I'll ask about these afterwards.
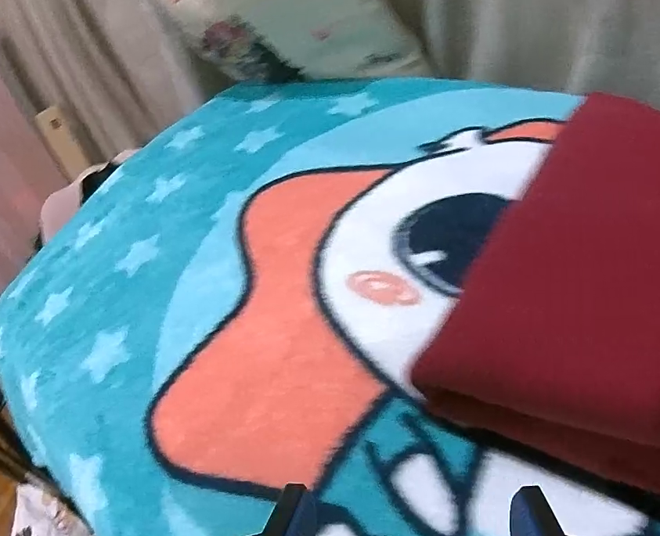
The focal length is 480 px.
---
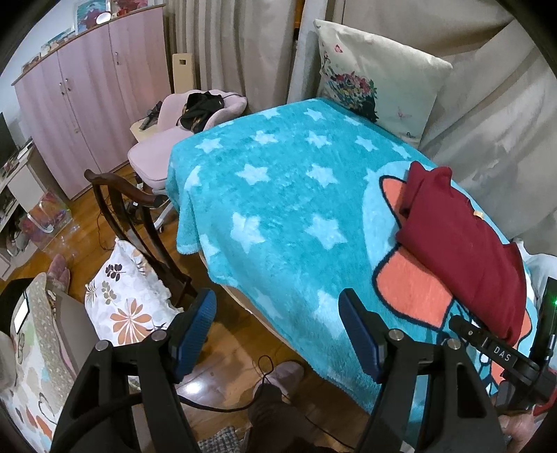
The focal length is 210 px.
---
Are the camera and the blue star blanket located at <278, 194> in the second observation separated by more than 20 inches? no
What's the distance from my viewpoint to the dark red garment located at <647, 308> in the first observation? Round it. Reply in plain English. The depth is 5 inches.
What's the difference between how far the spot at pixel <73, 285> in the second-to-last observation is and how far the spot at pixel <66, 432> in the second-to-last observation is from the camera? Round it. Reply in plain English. The spot at pixel <73, 285> in the second-to-last observation is farther by 6 inches.
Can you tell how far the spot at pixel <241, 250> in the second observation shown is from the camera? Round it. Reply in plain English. The camera is 11 inches from the spot at pixel <241, 250> in the second observation shown.
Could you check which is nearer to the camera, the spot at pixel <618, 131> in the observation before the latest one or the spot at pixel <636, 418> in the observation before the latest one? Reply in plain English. That's the spot at pixel <636, 418> in the observation before the latest one.
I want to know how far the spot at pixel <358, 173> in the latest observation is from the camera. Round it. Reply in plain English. About 14 inches.
